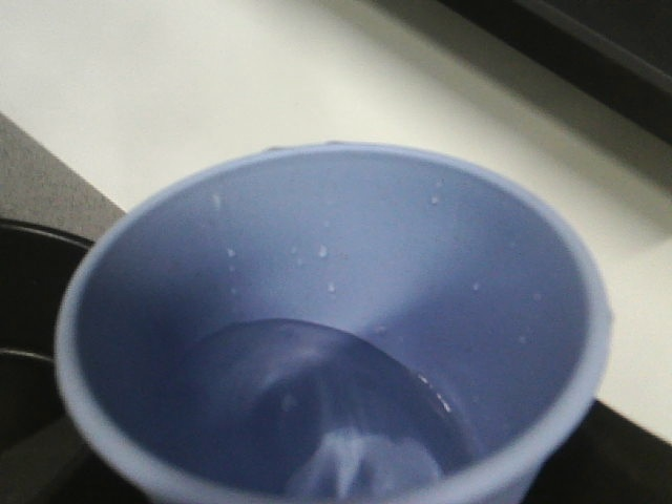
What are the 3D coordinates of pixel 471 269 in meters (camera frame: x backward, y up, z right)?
(-0.113, -0.006, 0.029)

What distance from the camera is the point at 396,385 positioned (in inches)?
5.25

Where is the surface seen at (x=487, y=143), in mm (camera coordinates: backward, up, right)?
(-347, 66, 99)

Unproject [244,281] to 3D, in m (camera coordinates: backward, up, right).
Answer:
(-0.123, -0.010, -0.023)

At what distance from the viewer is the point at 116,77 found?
0.45 m

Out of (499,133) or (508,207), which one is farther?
(499,133)

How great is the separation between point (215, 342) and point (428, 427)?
0.06 m

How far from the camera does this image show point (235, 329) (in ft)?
0.40

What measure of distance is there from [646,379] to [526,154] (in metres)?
0.18

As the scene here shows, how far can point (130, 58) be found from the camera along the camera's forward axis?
0.44m

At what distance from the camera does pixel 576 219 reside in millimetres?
339

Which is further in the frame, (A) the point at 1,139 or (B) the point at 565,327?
(A) the point at 1,139

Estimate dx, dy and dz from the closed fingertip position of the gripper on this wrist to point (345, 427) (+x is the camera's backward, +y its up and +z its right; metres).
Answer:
(-0.018, -0.017, 0.001)

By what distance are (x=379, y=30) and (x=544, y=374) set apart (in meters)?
0.31

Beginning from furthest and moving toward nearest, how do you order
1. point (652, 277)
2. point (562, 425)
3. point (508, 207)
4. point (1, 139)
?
point (1, 139), point (652, 277), point (508, 207), point (562, 425)

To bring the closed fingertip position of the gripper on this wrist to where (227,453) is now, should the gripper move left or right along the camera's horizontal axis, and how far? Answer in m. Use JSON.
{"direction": "left", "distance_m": 0.026}

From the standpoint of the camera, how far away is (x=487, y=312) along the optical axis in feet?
0.36

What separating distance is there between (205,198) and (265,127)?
0.31 meters

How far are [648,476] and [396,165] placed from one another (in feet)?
0.26

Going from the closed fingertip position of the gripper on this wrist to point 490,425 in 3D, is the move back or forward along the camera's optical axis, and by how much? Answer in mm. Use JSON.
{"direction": "back", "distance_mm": 23}

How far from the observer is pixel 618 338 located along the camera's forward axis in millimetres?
352

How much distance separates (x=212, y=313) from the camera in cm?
11.7

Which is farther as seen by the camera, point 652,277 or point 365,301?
point 652,277

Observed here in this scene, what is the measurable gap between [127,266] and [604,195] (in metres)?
0.31

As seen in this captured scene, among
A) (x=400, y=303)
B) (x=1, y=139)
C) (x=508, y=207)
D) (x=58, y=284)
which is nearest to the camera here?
(x=508, y=207)

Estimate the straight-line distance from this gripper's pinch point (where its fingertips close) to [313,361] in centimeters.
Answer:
1.8

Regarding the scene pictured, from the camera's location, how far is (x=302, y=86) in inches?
15.12
